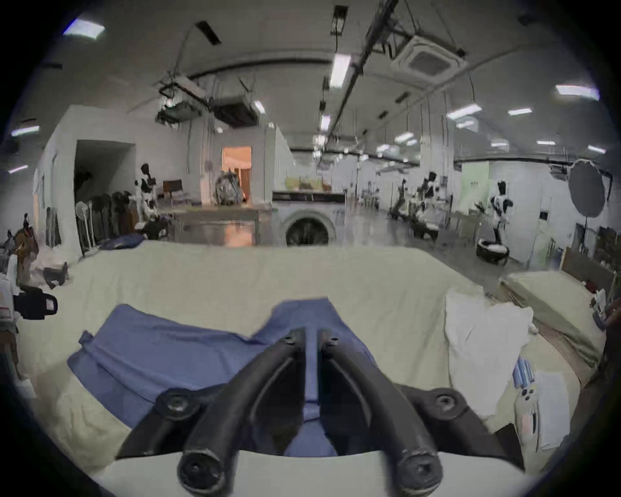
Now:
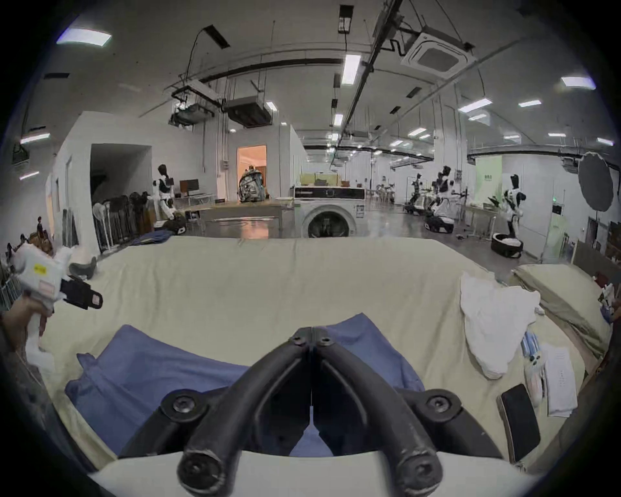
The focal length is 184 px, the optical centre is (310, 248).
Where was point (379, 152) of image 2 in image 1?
[366, 157]
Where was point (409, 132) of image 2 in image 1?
[396, 137]
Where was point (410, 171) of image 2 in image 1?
[396, 176]
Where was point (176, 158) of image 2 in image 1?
[160, 157]
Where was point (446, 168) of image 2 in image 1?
[432, 174]
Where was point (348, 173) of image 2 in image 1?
[334, 177]
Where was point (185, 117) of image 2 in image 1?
[171, 114]
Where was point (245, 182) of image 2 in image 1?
[222, 185]
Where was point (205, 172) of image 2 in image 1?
[189, 172]
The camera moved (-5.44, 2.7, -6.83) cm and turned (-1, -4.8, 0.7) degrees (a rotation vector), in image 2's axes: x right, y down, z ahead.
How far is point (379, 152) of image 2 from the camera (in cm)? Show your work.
Same point in image 1: (366, 157)
Lens distortion: too large to triangulate
Estimated depth ≈ 656.6 cm
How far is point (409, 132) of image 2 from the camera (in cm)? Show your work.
Same point in image 1: (396, 137)
Lens distortion: too large to triangulate
Estimated depth ≈ 620.1 cm
